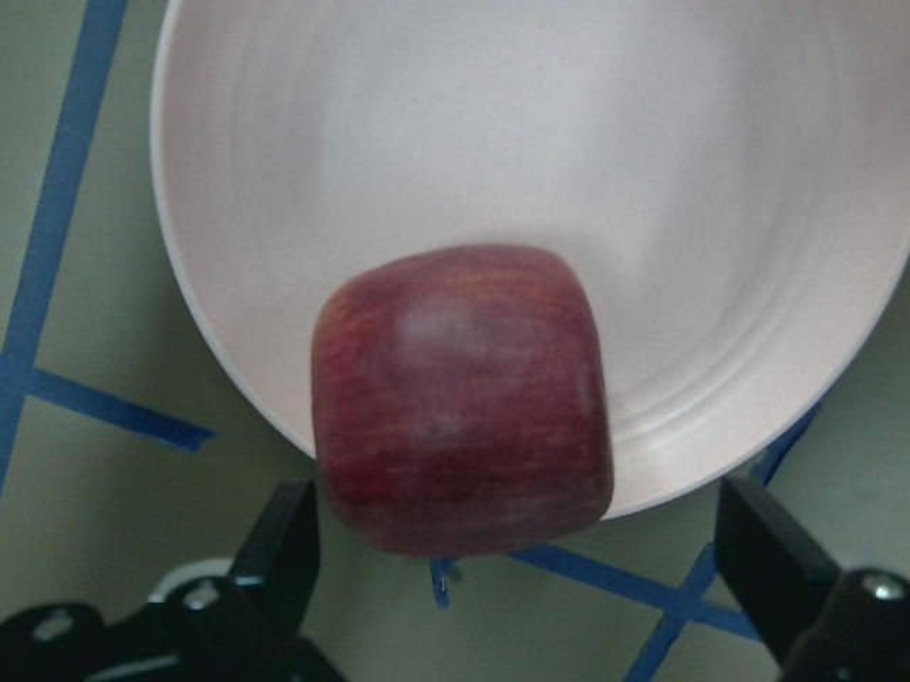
Does the apple span less than 4 cm in width? Yes or no? no
In comparison with the apple, is the plate at x=703, y=152 positioned left or right in the photo? right
Please state whether the plate at x=703, y=152 is down or up from the apple in the image frame. up
